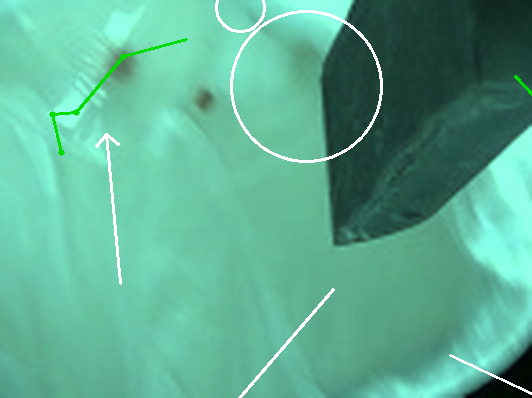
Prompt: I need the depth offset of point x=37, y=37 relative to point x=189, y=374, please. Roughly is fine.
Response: 5 cm

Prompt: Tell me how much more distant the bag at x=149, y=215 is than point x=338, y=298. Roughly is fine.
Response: 7 cm

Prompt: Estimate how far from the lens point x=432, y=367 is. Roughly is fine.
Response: 24 cm

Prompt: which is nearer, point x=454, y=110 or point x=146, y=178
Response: point x=454, y=110

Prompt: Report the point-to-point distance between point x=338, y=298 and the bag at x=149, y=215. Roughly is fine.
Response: 11 cm

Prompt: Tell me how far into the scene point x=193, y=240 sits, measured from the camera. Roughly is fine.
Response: 35 cm

